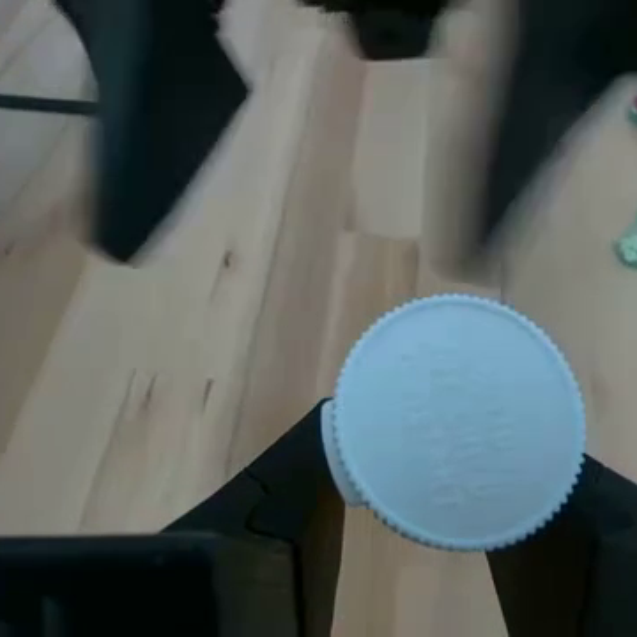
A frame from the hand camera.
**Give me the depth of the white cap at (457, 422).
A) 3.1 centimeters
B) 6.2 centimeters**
B

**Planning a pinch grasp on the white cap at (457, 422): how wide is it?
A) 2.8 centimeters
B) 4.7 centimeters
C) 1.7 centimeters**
A

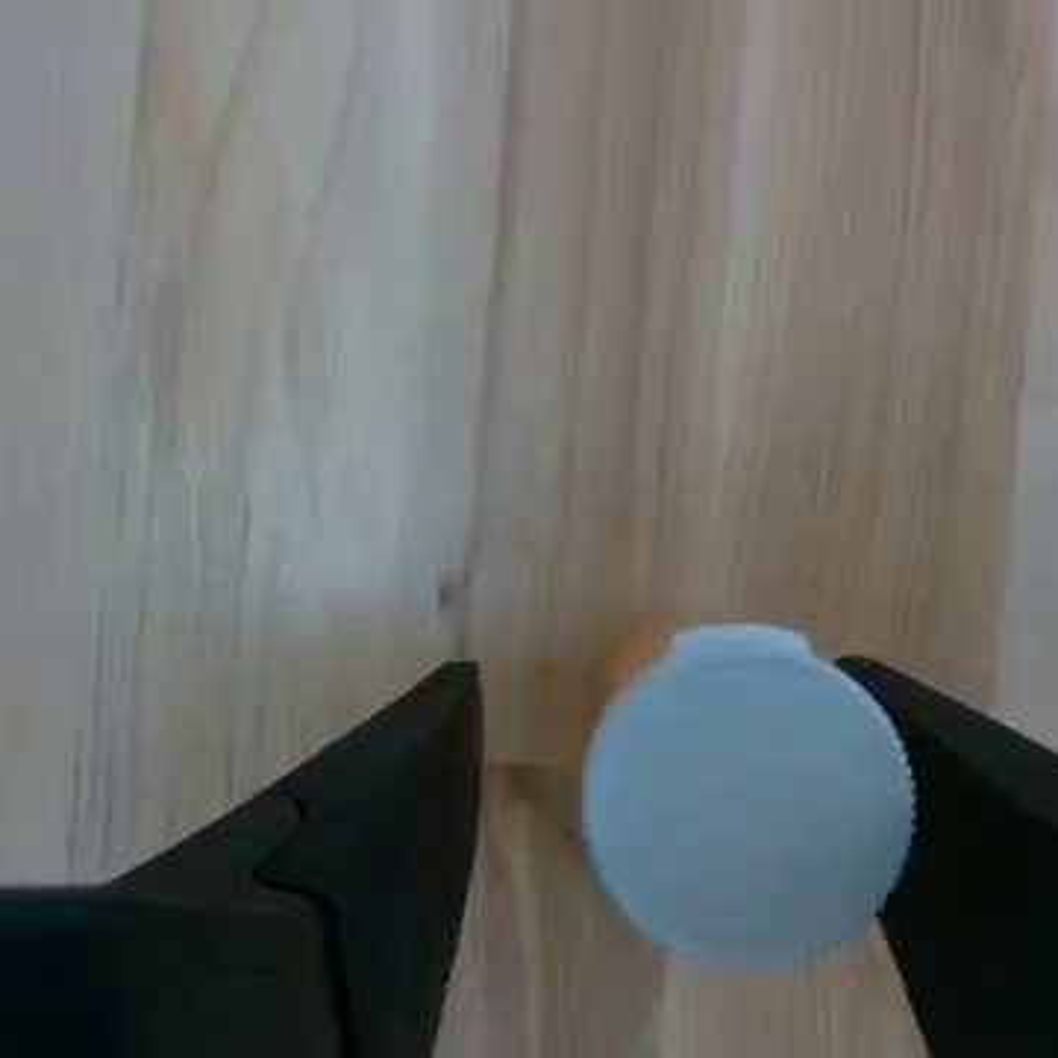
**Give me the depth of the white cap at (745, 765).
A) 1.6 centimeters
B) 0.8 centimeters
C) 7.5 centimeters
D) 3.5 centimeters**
C

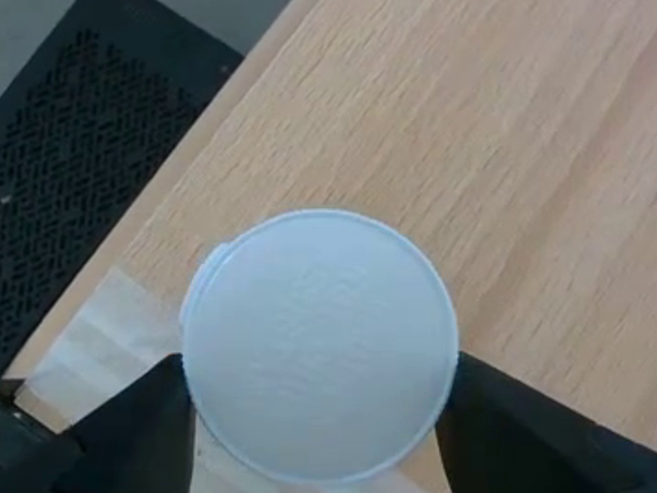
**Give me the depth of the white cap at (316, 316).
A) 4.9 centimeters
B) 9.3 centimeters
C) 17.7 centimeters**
B

